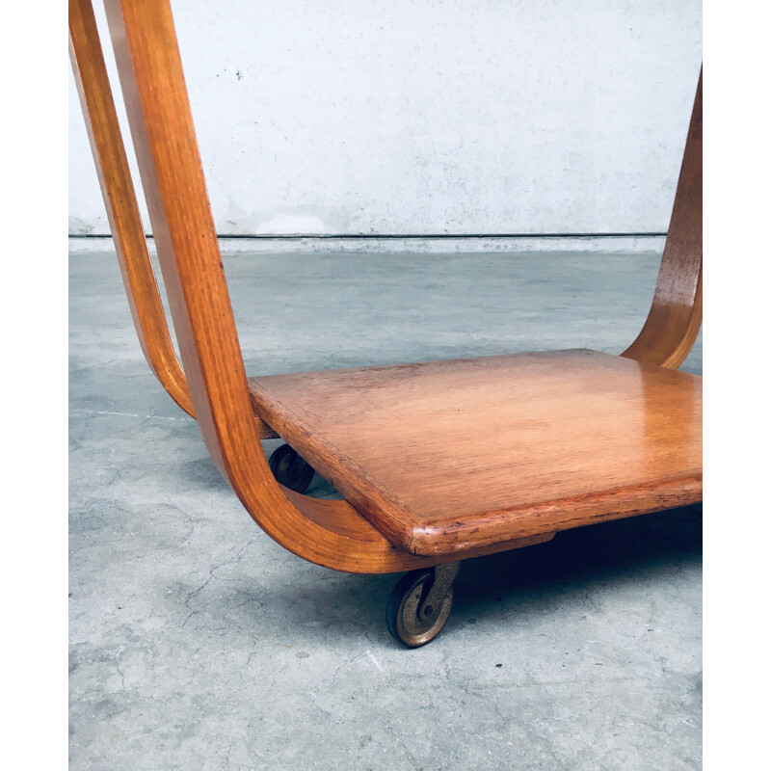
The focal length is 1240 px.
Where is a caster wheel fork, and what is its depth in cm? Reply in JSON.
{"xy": [421, 604], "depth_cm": 83.3}
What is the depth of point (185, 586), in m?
0.92
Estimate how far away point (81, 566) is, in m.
0.95
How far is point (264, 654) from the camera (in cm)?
82.4
